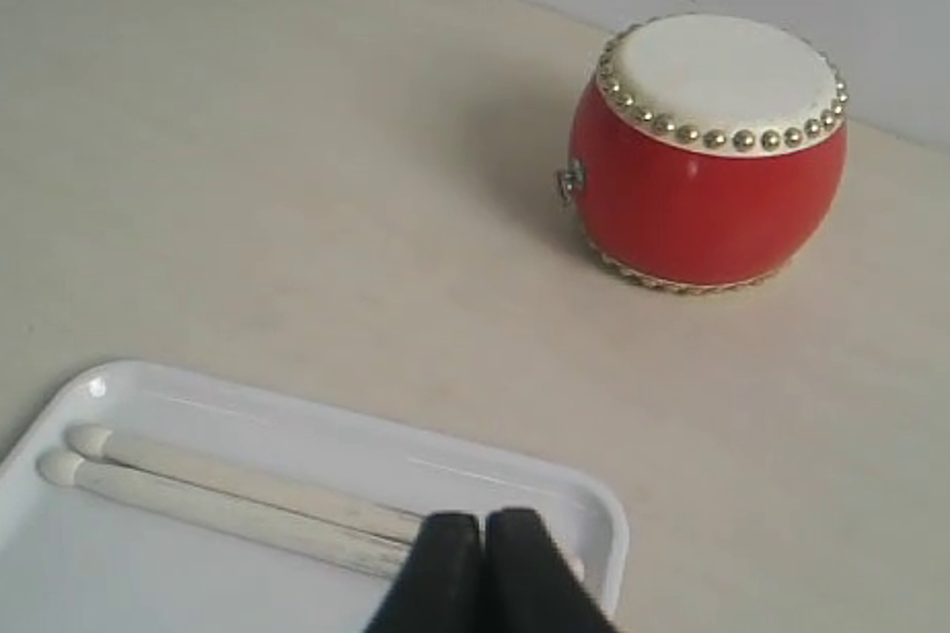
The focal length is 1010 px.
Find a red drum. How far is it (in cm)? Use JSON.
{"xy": [708, 140], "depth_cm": 47.2}
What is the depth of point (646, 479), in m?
0.450
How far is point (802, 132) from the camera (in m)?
0.477
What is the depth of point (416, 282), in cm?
53.9
